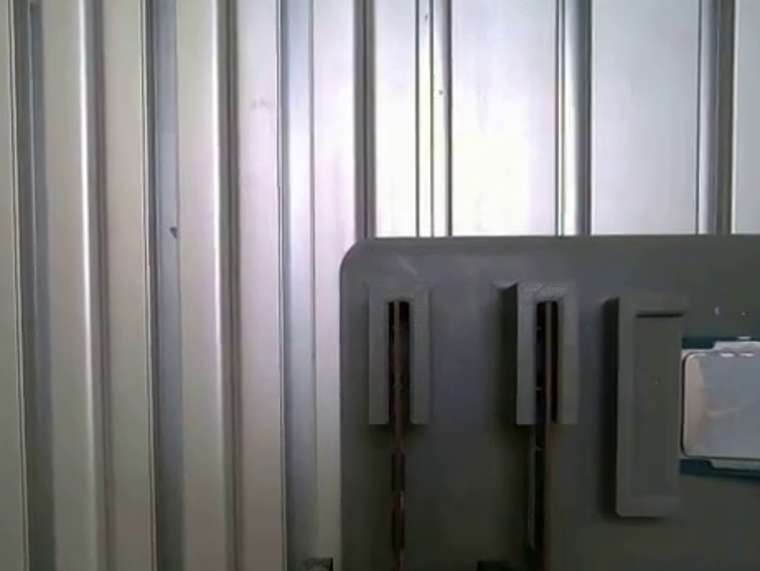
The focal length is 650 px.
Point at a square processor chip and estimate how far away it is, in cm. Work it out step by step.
Location: (752, 391)
Opposite edges: (749, 475), (754, 337)
Apparent span = sqrt((754 - 749)^2 + (475 - 337)^2) = 138 px
Physical span: about 3.6 cm
Distance = focal length * physical span / apparent span = 650 * 3.6 / 138 = 17.0 cm
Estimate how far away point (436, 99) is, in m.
0.183
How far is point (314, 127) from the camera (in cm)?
18.5
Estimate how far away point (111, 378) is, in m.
0.191
